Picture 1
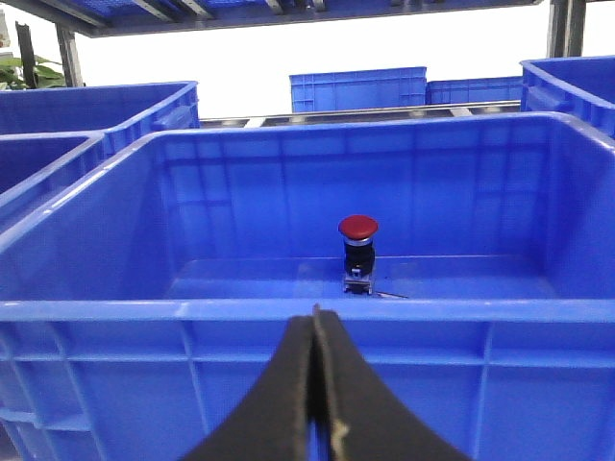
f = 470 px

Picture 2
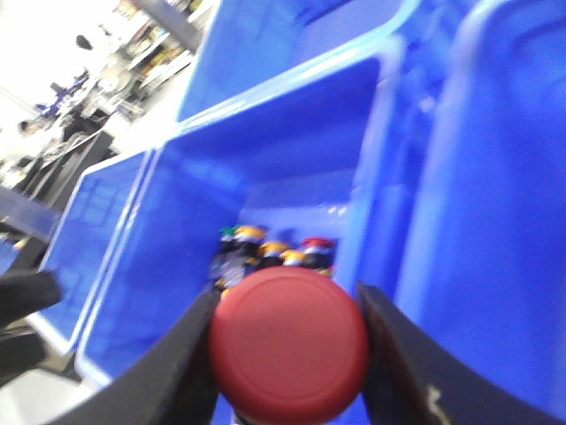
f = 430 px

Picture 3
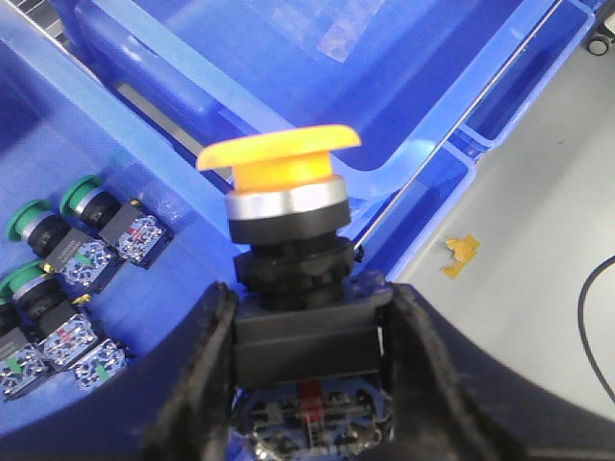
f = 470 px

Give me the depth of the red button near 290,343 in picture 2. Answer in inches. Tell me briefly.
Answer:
3.8 in or so.
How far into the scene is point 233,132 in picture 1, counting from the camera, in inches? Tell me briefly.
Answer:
Somewhere near 19.8 in.
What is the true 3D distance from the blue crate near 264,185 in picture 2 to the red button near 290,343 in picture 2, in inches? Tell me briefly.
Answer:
About 23.0 in apart.
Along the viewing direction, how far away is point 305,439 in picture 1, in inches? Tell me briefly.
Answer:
Around 2.6 in.
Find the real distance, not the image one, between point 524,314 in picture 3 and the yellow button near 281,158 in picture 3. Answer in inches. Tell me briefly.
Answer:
My estimate is 44.5 in.
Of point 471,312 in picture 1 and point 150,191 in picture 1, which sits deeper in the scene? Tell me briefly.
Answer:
That would be point 150,191 in picture 1.
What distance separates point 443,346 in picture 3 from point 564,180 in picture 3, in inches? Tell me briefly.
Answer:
I'd say 50.6 in.
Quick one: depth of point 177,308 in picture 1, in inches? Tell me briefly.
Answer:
That's 8.7 in.
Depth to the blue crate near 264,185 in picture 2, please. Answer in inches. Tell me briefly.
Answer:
About 26.7 in.
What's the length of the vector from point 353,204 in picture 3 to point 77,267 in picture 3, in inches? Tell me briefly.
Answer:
Somewhere around 8.4 in.
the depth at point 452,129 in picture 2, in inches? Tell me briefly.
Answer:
Depth: 9.7 in.
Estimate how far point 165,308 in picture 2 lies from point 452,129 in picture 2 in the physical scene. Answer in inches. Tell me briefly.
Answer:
Estimated: 19.3 in.
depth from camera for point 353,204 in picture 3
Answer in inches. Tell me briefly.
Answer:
Point 353,204 in picture 3 sits about 9.9 in away.
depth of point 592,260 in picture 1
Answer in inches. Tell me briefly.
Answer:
That's 15.4 in.
